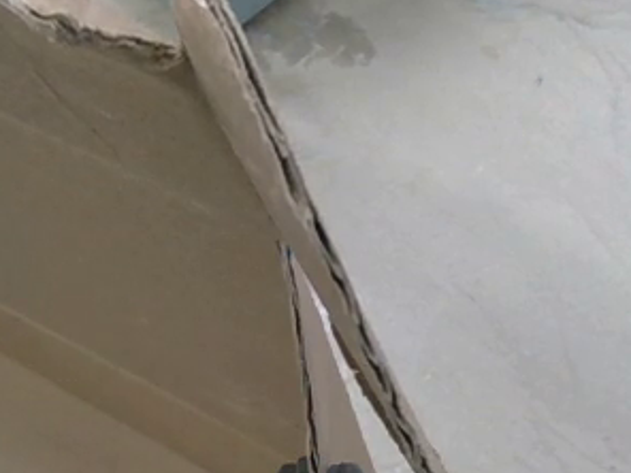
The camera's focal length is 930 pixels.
The depth of the surface at (627, 84) is 42.4 cm.
From where the picture was taken, the surface at (544, 79) is about 43.0 cm away.
The distance from the camera to the surface at (474, 258) is 38.6 cm.
The surface at (510, 45) has a depth from the camera of 44.2 cm.
Comparing the surface at (197, 454) with the surface at (11, 88), the nearer to the camera is the surface at (11, 88).
From the lens, the surface at (427, 425) is about 35.1 cm away.
Between the surface at (11, 88) and the surface at (197, 454), the distance is 22.6 cm.
